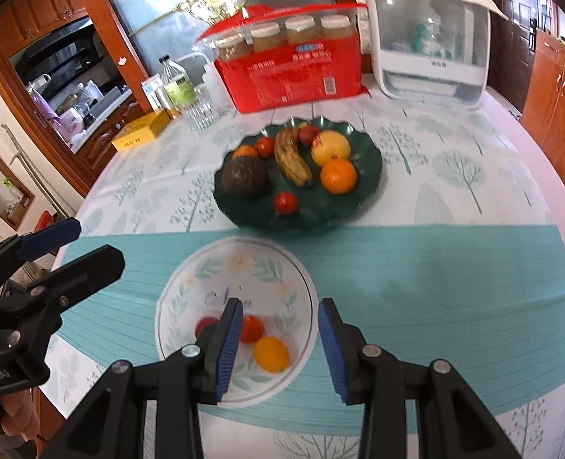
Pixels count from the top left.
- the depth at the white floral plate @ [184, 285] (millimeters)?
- 287 millimeters
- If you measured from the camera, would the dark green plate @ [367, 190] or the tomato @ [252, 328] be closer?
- the tomato
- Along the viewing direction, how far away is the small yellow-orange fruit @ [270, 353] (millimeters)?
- 195 millimeters
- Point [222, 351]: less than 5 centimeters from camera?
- no
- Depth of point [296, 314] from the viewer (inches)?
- 9.3 inches
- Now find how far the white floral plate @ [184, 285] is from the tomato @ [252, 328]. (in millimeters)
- 122 millimeters
